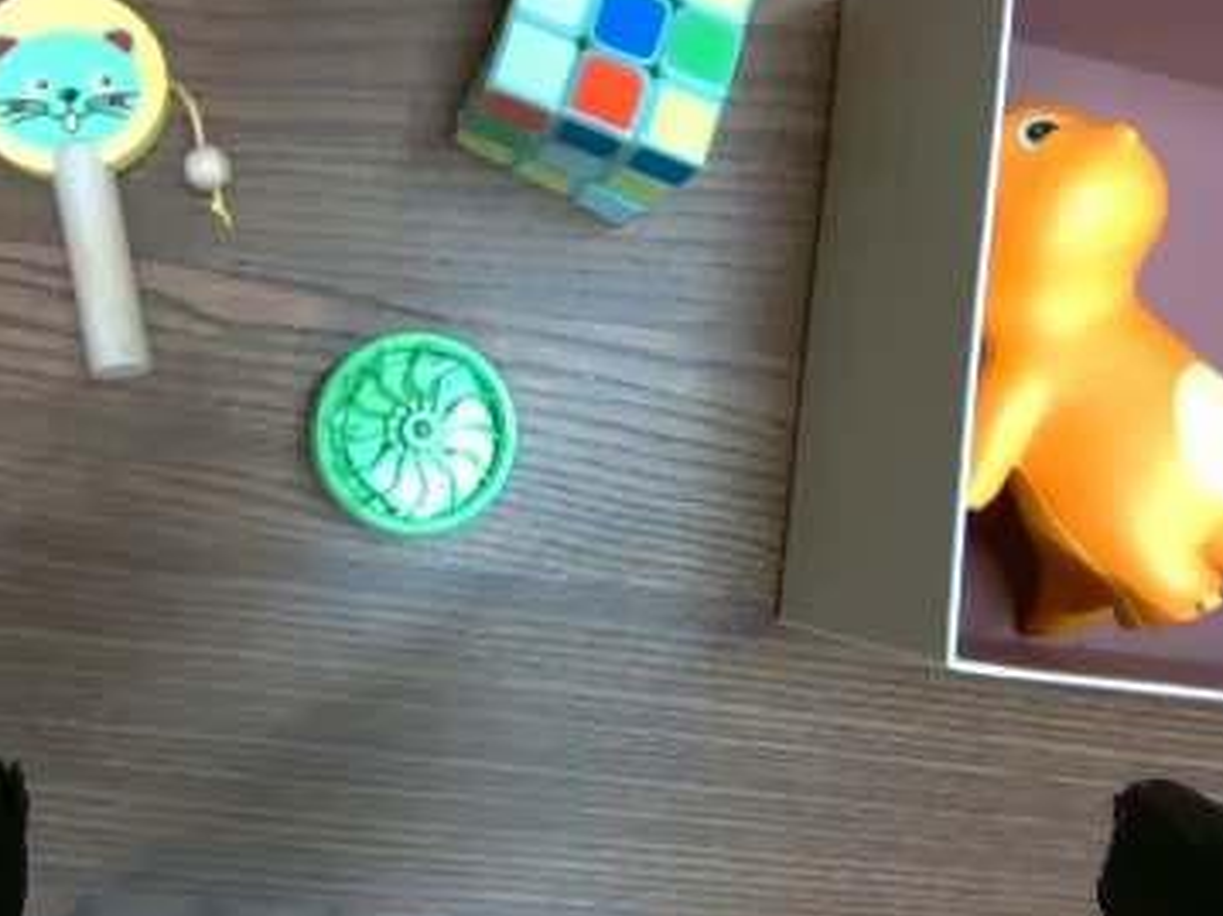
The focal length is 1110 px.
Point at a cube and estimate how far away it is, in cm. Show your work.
Position in the image: (592, 107)
Edge pixels: (507, 18), (726, 105)
Size in pixels = sqrt((726 - 507)**2 + (105 - 18)**2) = 236 px
Actual size ~ 5.6 cm
Depth = focal length * actual size / size in pixels = 1110 * 5.6 / 236 = 26.3 cm
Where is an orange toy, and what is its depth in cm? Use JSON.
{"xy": [1125, 435], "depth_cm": 27.9}
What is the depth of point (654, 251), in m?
0.322
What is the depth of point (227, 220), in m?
0.295
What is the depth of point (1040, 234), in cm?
28.1
